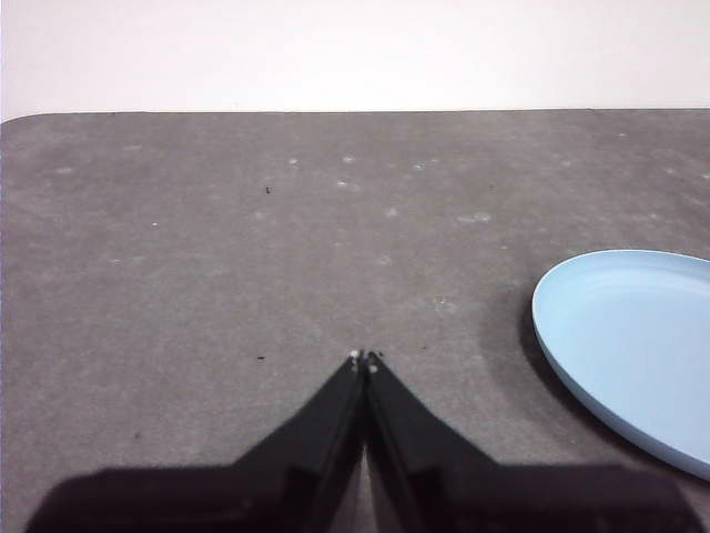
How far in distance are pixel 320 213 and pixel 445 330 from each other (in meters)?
0.188

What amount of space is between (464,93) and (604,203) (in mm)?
336

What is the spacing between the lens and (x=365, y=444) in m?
0.117

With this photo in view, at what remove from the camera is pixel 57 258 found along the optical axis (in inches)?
15.12

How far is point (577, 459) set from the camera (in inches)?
9.84

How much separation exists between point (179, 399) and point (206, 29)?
0.556 m

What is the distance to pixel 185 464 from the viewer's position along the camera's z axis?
0.782ft

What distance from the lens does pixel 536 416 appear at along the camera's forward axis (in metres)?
0.271

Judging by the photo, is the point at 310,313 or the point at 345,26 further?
the point at 345,26

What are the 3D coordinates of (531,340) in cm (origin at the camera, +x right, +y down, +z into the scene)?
(10.8, 4.7, 32.4)

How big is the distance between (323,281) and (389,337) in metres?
0.076

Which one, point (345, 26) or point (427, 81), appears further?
point (427, 81)

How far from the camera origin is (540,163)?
0.594 metres

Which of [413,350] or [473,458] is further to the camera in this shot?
[413,350]

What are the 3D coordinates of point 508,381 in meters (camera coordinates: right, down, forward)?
(0.084, 0.066, 0.292)

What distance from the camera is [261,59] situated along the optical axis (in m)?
0.692

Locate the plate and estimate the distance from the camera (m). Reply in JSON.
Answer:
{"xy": [632, 345], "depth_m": 0.317}

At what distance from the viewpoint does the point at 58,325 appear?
31.7 cm
